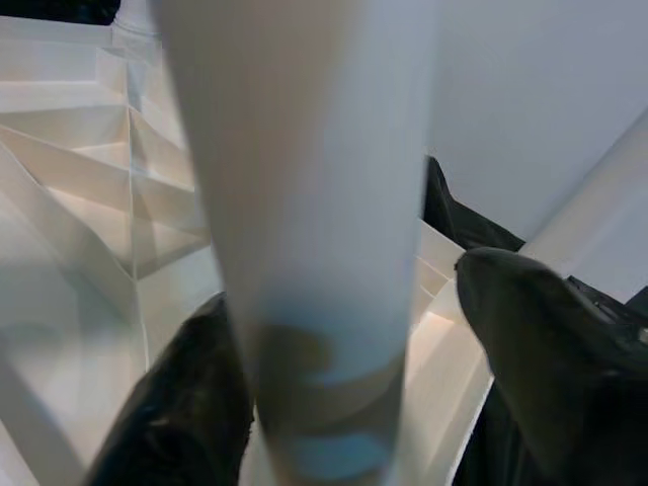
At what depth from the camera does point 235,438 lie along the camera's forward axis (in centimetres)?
7.0

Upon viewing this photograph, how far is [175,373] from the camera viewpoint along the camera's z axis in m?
0.064

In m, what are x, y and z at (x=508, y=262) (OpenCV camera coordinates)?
(0.038, 0.005, 0.084)

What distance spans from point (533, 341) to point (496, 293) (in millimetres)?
13

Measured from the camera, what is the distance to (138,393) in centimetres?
6.4

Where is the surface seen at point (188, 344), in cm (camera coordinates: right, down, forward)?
(-2.3, 1.8, 6.9)

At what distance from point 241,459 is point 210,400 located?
0.018m

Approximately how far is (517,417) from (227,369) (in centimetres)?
5.1

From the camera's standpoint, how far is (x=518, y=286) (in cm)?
7.6

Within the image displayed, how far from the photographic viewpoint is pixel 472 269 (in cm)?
9.1

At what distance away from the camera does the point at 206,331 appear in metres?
0.073

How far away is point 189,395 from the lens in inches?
2.48

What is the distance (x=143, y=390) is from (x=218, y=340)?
0.014 meters

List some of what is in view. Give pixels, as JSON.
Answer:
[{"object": "leg", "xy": [314, 254]}]

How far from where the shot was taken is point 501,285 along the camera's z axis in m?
0.079
